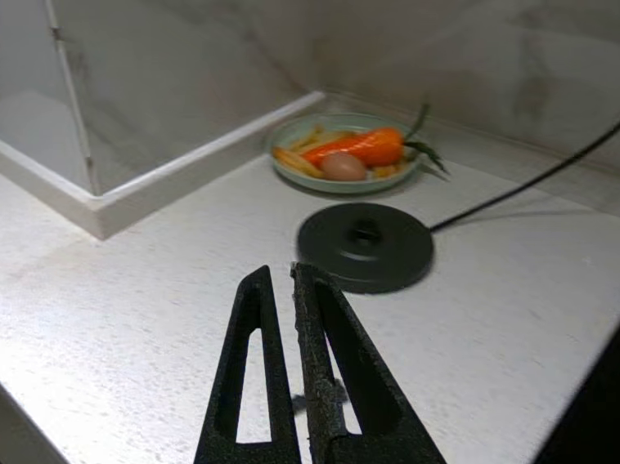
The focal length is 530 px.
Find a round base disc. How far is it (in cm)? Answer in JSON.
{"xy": [365, 242], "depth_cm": 53.2}
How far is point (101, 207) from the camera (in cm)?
56.7
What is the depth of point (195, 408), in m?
0.41
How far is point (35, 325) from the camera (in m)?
0.49
